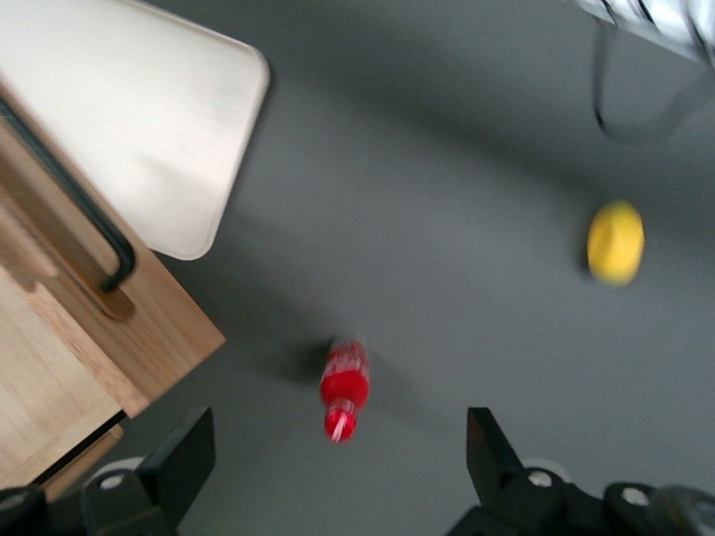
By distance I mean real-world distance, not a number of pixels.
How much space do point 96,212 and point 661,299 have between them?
2.038 ft

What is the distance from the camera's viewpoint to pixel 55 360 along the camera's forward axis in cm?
34.7

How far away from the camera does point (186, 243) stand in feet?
1.785

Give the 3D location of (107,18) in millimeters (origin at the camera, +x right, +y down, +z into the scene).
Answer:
(-301, -297, 504)

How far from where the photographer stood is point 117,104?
1.703 feet

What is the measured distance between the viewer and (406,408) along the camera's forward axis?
0.572m

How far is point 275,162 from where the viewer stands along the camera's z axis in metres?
0.528

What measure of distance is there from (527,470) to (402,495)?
22.04 inches

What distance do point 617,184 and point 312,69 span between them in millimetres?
397

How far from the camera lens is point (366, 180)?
1.739 feet

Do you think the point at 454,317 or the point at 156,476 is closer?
the point at 156,476

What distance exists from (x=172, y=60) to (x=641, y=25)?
55.4cm

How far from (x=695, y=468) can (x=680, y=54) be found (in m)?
0.537

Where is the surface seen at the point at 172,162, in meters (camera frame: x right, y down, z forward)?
(-0.235, -0.131, 0.529)

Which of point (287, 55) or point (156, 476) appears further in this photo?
point (287, 55)

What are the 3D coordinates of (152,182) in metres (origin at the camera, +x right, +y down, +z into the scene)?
(-0.261, -0.107, 0.533)

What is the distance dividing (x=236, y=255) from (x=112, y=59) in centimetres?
27.5

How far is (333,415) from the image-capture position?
15.05 inches

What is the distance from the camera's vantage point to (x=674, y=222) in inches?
20.93

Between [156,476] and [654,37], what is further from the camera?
[654,37]

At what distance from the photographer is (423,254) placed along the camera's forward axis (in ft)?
1.779
